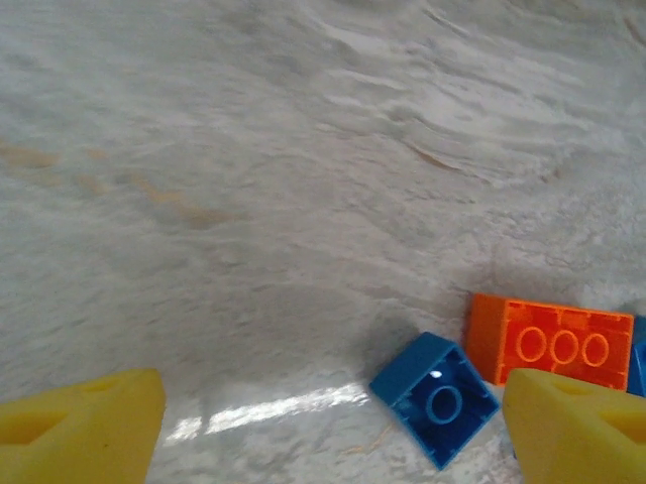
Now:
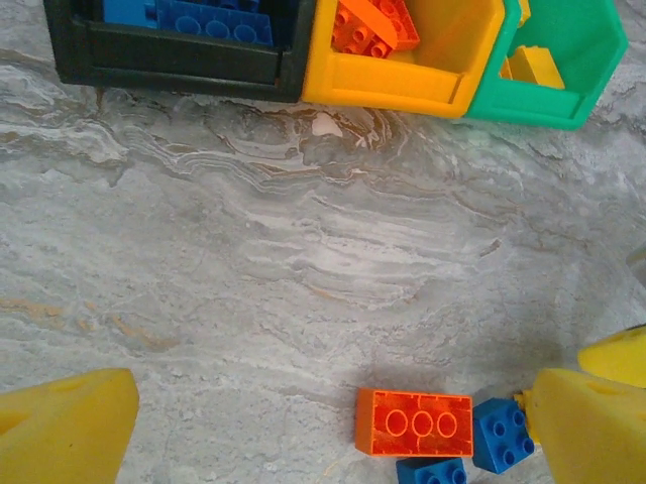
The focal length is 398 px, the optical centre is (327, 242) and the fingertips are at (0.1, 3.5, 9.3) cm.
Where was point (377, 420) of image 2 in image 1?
[508, 339]
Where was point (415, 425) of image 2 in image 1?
[555, 348]
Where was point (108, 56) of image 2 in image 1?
out of view
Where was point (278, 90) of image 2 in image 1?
out of view
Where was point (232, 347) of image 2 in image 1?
[304, 228]
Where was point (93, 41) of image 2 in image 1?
out of view
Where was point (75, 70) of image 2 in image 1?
out of view
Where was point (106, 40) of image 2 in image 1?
out of view
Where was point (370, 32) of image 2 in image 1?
out of view
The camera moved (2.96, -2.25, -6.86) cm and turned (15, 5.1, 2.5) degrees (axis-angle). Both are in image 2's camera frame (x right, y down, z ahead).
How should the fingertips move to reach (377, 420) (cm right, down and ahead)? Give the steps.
In image 1: (508, 339)
Lens distortion: small
With the camera's turn undone = (508, 339) rotated by (-15, -5.1, -2.5) degrees = (489, 445)
Parallax in x = 489 − 377 = 112 px
Pixels from centre = 489 − 327 = 162 px
Depth = (focal length × move right − pixels from centre × move ahead) / parallax = (398 × 2.96 − 162 × (-6.86)) / 112 = (1178.08 − (-1111.32)) / 112 = 2289.4 / 112 = 20.4 cm
Right of the camera = (x − centre x) × depth / focal length = (377 − 327) × 20.4 / 398 = 2.6 cm
Down from the camera = (y − centre y) × depth / focal length = (420 − 242) × 20.4 / 398 = 9.1 cm
From the fingertips = (right, down, depth) − fingertips = (2.6, 9.1, 20.4) − (0.1, 3.5, 9.3) = (2.5, 5.6, 11.1) cm
Between the fingers? no
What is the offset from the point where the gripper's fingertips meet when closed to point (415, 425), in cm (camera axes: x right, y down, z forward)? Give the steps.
In image 1: (555, 348)
Lens distortion: small
With the camera's turn undone = (555, 348) rotated by (-15, -5.1, -2.5) degrees = (538, 452)
Parallax in x = 538 − 415 = 123 px
Pixels from centre = 538 − 327 = 211 px
Depth = (focal length × move right − pixels from centre × move ahead) / parallax = (398 × 2.96 − 211 × (-6.86)) / 123 = (1178.08 − (-1447.46)) / 123 = 2625.54 / 123 = 21.3 cm
Right of the camera = (x − centre x) × depth / focal length = (415 − 327) × 21.3 / 398 = 4.7 cm
Down from the camera = (y − centre y) × depth / focal length = (425 − 242) × 21.3 / 398 = 9.8 cm
From the fingertips = (right, down, depth) − fingertips = (4.7, 9.8, 21.3) − (0.1, 3.5, 9.3) = (4.6, 6.3, 12.0) cm
Between the fingers? no
